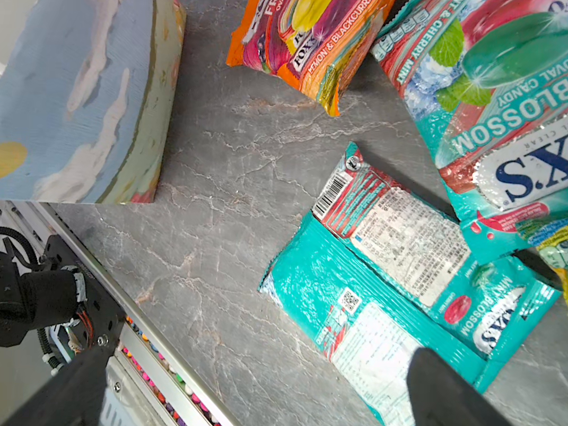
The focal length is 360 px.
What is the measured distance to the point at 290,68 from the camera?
0.263 metres

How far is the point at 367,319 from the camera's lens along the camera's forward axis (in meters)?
0.241

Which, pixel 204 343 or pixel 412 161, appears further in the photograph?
pixel 204 343

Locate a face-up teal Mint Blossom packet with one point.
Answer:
[539,78]

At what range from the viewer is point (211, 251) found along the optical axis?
34.9 centimetres

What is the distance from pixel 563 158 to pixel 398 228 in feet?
0.297

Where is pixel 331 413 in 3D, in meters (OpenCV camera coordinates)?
(0.033, 0.135, 0.286)

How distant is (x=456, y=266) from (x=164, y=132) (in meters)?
0.269

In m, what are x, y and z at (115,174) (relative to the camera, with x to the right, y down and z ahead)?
(-0.136, -0.030, 0.274)

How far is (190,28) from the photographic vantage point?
1.235ft

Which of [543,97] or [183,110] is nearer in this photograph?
[543,97]

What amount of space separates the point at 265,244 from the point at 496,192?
0.573 feet

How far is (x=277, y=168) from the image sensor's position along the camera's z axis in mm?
314

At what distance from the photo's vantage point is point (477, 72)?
210 millimetres

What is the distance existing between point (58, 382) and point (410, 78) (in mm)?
230

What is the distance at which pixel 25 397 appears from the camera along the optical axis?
0.512 metres

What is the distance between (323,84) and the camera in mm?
248
